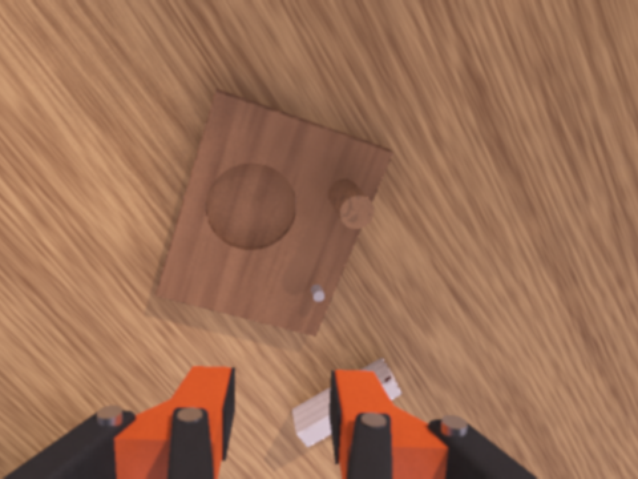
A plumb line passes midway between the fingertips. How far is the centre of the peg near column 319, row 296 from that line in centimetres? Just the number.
3

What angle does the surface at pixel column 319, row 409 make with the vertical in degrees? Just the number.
0

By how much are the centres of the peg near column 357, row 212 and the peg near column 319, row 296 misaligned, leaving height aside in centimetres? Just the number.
4

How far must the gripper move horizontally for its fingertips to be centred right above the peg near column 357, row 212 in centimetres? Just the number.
4

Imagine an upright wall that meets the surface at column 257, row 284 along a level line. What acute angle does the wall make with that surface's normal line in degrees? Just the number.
0

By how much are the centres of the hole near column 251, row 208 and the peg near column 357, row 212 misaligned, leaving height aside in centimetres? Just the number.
4

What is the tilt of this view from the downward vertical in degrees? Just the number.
24

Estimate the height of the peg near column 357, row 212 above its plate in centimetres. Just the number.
2

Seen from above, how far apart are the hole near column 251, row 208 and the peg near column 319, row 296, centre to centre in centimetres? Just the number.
5

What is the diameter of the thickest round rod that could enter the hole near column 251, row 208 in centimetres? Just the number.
4

